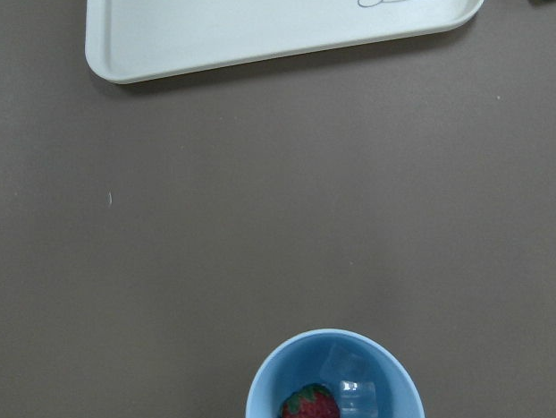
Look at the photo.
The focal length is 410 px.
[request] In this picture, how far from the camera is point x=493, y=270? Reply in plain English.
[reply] Estimated at 259 mm.
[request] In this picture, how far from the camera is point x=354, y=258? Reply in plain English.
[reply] Estimated at 273 mm.
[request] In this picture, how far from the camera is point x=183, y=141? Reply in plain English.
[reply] Estimated at 311 mm.
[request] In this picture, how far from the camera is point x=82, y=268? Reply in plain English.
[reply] Estimated at 301 mm.
